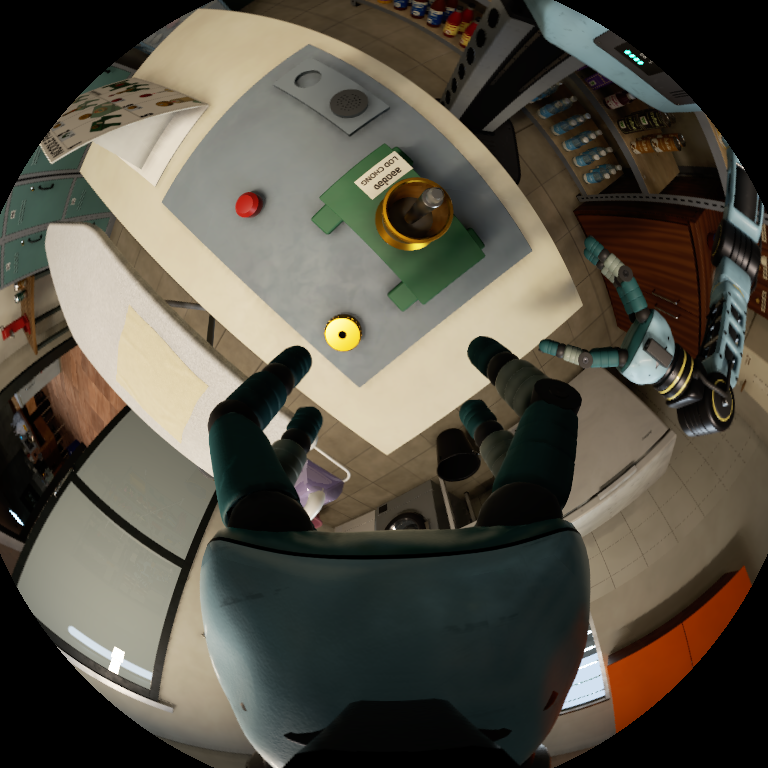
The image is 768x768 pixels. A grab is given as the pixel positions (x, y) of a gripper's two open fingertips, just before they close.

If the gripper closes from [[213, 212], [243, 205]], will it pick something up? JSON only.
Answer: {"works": false, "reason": "finger_hits_object"}

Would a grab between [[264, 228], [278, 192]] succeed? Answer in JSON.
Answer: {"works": false, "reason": "misses"}

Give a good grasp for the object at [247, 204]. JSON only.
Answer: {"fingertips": [[246, 224], [258, 188]]}

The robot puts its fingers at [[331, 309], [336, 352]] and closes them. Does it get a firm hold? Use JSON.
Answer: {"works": true}

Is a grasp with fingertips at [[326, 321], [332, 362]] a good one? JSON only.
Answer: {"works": false, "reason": "finger_hits_object"}

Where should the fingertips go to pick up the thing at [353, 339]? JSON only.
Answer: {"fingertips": [[321, 321], [366, 339]]}

